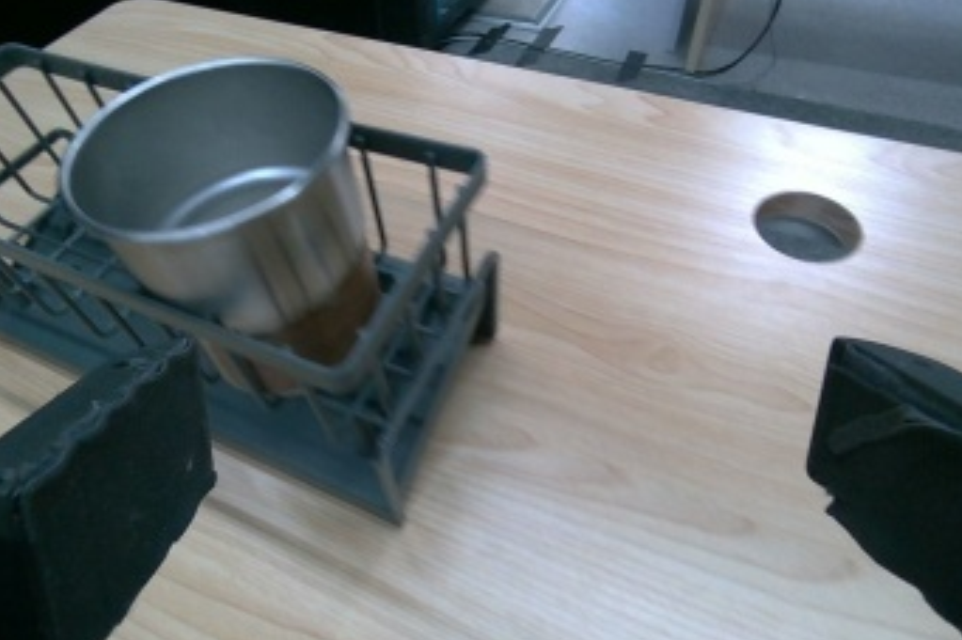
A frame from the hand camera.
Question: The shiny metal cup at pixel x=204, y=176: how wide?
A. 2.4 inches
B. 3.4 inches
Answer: B

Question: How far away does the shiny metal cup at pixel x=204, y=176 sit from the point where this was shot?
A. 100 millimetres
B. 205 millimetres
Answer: B

